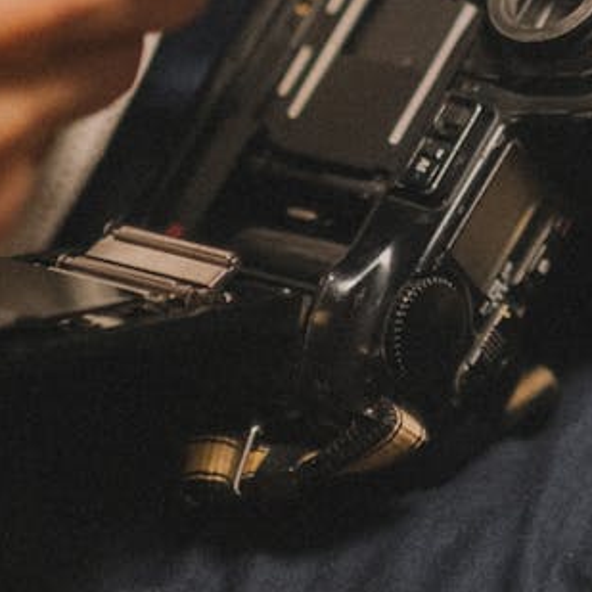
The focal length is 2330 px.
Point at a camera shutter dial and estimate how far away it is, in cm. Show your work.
Position in the image: (428, 334)
Edge pixels: (426, 397), (430, 274)
Apparent span = √((430 - 426)² + (397 - 274)²) = 123 px
Actual span ≈ 2.0 cm
Distance = focal length × actual span / apparent span = 2330 × 2.0 / 123 = 37.9 cm
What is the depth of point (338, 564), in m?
0.40
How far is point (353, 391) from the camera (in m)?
0.37
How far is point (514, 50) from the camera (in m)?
0.40
